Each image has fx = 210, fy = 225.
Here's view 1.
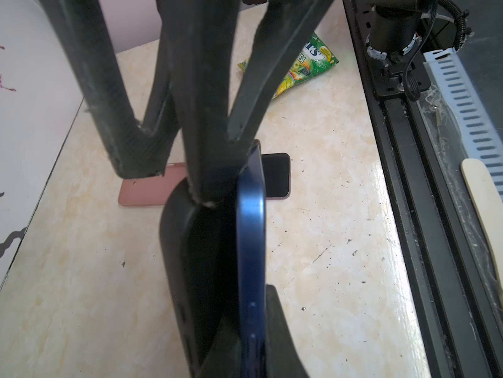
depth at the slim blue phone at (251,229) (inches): 2
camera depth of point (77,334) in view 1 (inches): 13
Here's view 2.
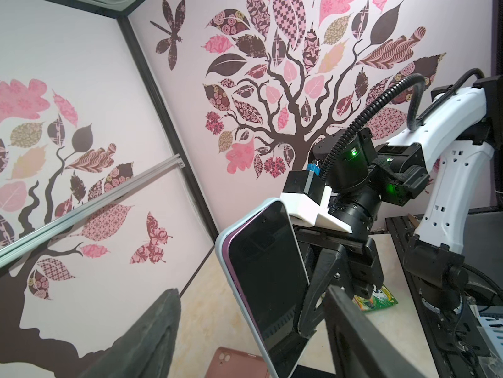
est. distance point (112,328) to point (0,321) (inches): 10
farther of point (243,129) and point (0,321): point (243,129)
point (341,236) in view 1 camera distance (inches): 11
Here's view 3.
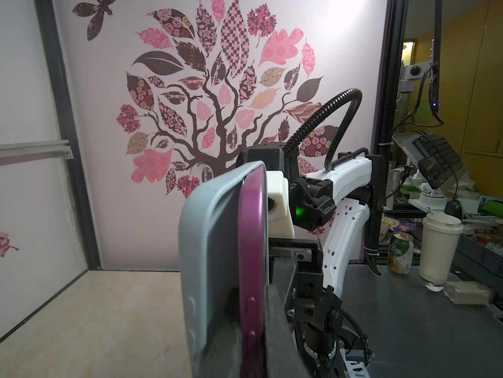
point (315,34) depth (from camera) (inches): 24
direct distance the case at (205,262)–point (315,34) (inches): 29
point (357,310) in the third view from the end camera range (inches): 10
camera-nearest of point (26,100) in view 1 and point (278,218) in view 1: point (278,218) in view 1
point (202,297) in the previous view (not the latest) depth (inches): 29
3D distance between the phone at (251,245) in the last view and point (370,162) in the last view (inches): 18
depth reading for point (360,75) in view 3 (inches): 25
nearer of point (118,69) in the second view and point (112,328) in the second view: point (112,328) in the second view
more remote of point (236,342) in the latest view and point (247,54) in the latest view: point (247,54) in the latest view
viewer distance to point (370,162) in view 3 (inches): 17
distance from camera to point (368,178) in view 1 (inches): 11
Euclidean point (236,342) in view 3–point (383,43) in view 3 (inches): 31
